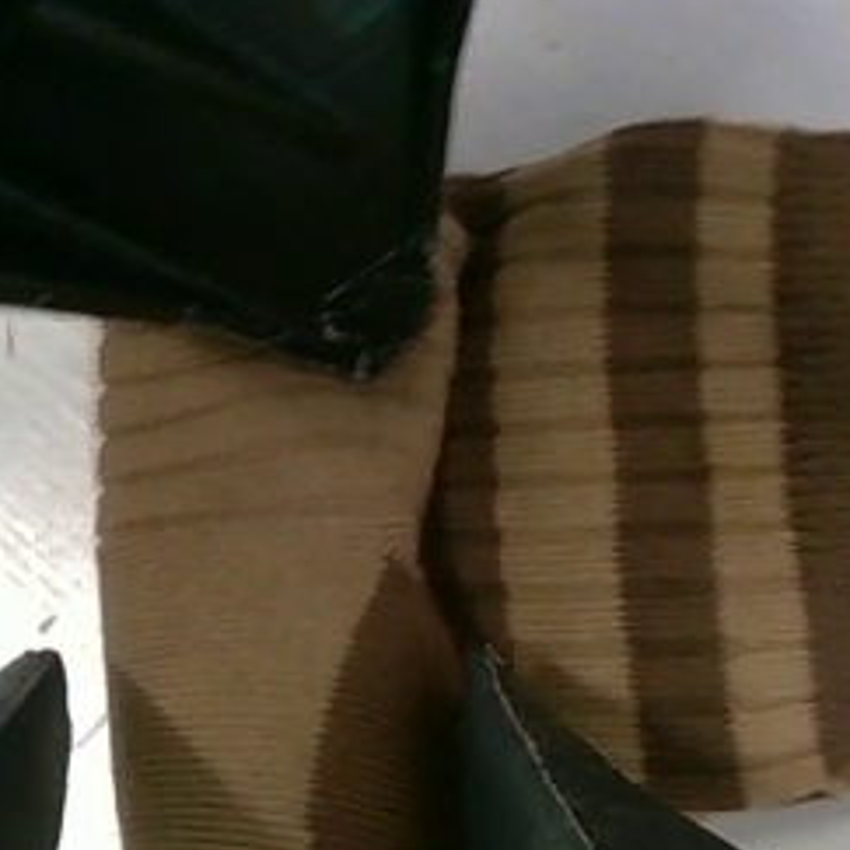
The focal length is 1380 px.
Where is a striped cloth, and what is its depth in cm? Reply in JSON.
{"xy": [753, 442], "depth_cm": 15.0}
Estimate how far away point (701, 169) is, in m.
0.154
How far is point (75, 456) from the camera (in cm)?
18.4
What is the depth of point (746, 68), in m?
0.177
